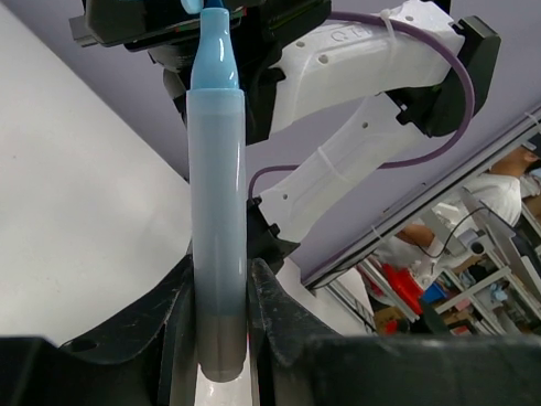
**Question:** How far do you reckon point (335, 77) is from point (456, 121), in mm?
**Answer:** 168 millimetres

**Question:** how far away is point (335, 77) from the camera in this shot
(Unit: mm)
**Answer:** 346 millimetres

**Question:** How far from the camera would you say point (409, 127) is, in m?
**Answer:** 0.447 metres

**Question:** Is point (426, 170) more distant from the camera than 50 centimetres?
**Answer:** yes

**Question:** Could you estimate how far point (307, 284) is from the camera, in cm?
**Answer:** 90.5 centimetres

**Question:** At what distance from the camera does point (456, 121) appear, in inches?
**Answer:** 17.5 inches

